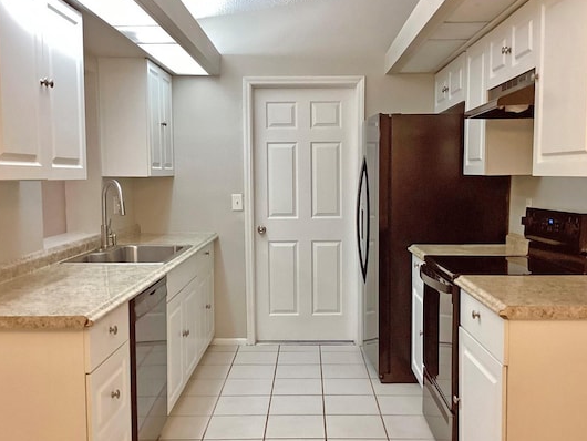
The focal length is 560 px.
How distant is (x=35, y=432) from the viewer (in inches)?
72.5

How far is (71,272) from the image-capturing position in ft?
8.55

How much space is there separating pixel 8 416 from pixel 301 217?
2845 millimetres

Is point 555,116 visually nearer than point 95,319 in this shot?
No

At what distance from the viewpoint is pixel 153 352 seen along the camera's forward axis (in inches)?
102

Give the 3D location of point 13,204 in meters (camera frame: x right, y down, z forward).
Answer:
(-1.23, -0.07, 2.49)

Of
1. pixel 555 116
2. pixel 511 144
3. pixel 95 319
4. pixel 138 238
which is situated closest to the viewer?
pixel 95 319

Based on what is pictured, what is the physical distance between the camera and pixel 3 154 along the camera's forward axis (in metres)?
1.94

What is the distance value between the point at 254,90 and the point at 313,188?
0.88 meters

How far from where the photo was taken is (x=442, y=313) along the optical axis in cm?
262

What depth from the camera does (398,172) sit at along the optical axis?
136 inches

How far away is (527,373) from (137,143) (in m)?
2.72

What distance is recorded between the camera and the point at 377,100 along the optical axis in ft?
14.0

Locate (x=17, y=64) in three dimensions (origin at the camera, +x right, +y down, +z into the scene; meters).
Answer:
(-0.98, -0.55, 2.01)

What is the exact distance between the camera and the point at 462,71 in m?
3.44

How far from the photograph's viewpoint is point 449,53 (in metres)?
3.53

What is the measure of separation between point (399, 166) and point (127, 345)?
1966 mm

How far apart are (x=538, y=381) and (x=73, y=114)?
2147 mm

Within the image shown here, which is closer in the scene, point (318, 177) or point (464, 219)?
point (464, 219)

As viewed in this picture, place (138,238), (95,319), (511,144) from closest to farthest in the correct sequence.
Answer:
(95,319) → (511,144) → (138,238)

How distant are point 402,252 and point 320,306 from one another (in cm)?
116

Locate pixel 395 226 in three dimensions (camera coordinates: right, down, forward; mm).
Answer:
(634, 38, 3492)

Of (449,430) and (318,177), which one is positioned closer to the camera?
(449,430)
